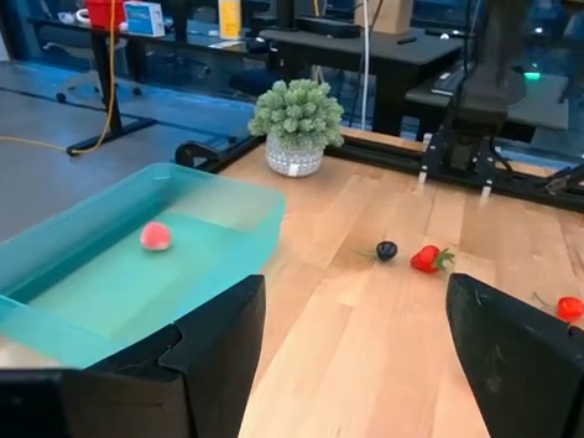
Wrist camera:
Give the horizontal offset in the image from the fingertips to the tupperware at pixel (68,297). 10.1 inches left
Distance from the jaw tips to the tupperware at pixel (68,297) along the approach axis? approx. 9.5 inches
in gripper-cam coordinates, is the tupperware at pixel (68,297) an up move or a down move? down
